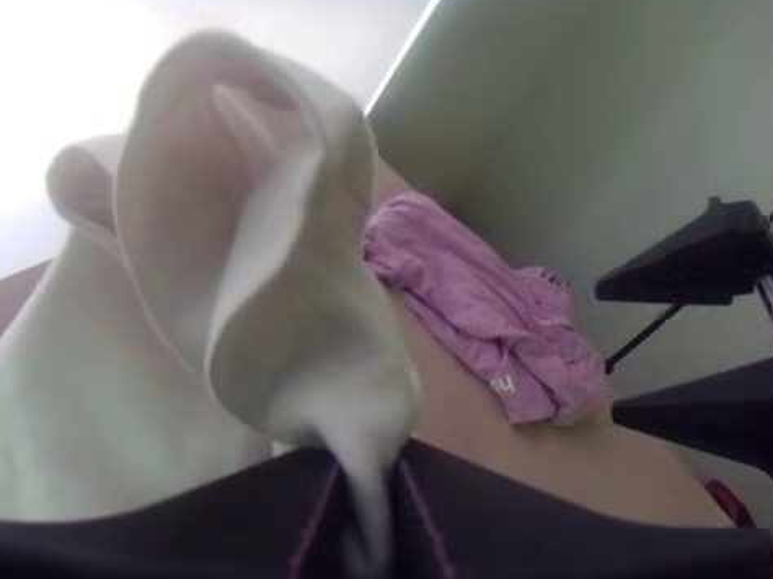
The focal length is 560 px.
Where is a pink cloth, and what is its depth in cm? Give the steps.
Location: (494, 310)
Endpoints: (396, 198), (593, 411)
Size in pixels = √((593 − 396)² + (411 − 198)²) = 290 px
Actual size ≈ 30.1 cm
Distance = focal length × actual size / size in pixels = 560 × 30.1 / 290 = 58.1 cm
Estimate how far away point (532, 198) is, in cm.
184.4
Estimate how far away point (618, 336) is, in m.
1.803
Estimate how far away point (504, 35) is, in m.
1.205
